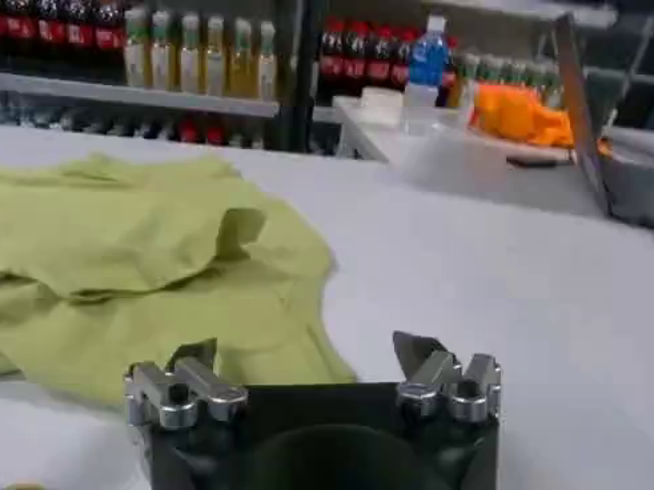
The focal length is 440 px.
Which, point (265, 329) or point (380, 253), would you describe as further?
point (380, 253)

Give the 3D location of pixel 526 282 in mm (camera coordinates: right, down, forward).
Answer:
(170, 33, 387)

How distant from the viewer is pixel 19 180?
40.5 cm

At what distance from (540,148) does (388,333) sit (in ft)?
2.675

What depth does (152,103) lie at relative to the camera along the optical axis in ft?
4.014

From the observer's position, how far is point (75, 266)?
0.915 feet

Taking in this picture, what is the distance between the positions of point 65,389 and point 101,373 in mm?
18

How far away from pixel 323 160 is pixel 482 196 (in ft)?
0.718

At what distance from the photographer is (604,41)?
4.756ft

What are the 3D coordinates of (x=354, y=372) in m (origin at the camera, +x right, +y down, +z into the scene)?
(0.015, 0.072, 0.251)

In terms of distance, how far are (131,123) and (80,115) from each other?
0.157 m

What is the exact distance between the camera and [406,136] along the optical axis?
0.868 meters

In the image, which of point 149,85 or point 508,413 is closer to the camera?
point 508,413

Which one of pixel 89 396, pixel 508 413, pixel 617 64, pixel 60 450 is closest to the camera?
pixel 60 450

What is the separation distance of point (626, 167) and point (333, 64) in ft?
2.614

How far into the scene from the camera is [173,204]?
398 millimetres

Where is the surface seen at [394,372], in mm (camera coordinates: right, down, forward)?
(39, 74, 258)

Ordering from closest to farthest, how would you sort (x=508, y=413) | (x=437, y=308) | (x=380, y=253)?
1. (x=508, y=413)
2. (x=437, y=308)
3. (x=380, y=253)

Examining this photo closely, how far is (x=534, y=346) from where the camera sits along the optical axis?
0.303 m

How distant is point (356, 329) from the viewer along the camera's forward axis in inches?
11.38

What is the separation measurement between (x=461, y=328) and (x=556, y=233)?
263mm

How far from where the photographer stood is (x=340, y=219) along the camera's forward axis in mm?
450

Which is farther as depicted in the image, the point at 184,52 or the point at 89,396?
the point at 184,52
